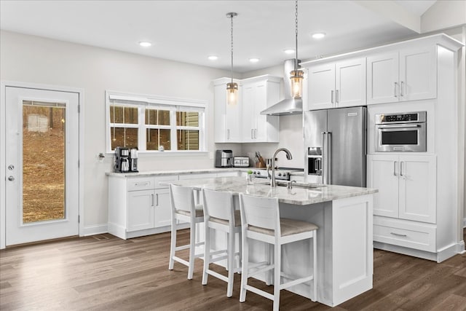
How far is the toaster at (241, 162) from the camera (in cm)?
695.7
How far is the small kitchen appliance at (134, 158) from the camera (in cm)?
557.4
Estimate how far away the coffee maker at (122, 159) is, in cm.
548.8
